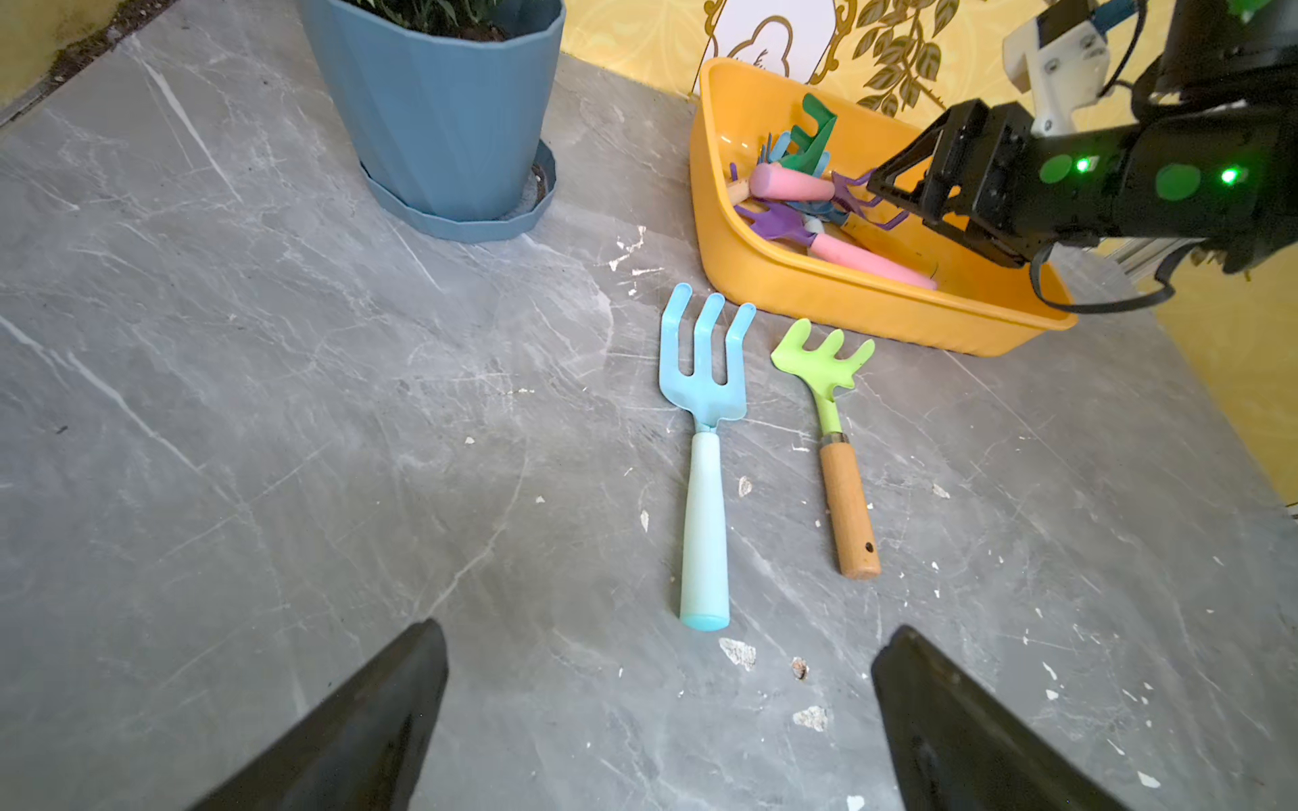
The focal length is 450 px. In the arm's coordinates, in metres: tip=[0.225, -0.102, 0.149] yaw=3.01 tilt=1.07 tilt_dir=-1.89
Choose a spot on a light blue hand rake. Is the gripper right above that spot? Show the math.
Light blue hand rake: pixel (714, 401)
Going straight down, the gripper lands at: (554, 678)
Offset right in the picture ≈ 0.091 m
Offset up in the picture ≈ 0.154 m
Picture right, in the arm's axes = (cos(yaw), sin(yaw)) = (cos(3.01), sin(3.01)) = (-0.991, 0.131)
Picture up, in the arm's axes = (-sin(yaw), cos(yaw)) = (-0.131, -0.991)
Move = offset right × picture right + offset up × picture up = 0.091 × (-0.991, 0.131) + 0.154 × (-0.131, -0.991) = (-0.110, -0.141) m
Goal = tip + move = (0.225, -0.102) + (-0.110, -0.141) = (0.115, -0.243) m
Distance to move = √((-0.110)² + (-0.141)²) = 0.179 m
Lined up (within 0.02 m)? 0.179 ≥ 0.02, so no
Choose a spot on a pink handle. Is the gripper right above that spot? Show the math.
Pink handle: pixel (773, 181)
Going straight down, the gripper lands at: (554, 678)
Offset right in the picture ≈ 0.143 m
Offset up in the picture ≈ 0.348 m
Picture right, in the arm's axes = (cos(yaw), sin(yaw)) = (cos(3.01), sin(3.01)) = (-0.991, 0.131)
Picture up, in the arm's axes = (-sin(yaw), cos(yaw)) = (-0.131, -0.991)
Move = offset right × picture right + offset up × picture up = 0.143 × (-0.991, 0.131) + 0.348 × (-0.131, -0.991) = (-0.187, -0.326) m
Goal = tip + move = (0.225, -0.102) + (-0.187, -0.326) = (0.038, -0.428) m
Distance to move = √((-0.187)² + (-0.326)²) = 0.376 m
Lined up (within 0.02 m)? 0.376 ≥ 0.02, so no
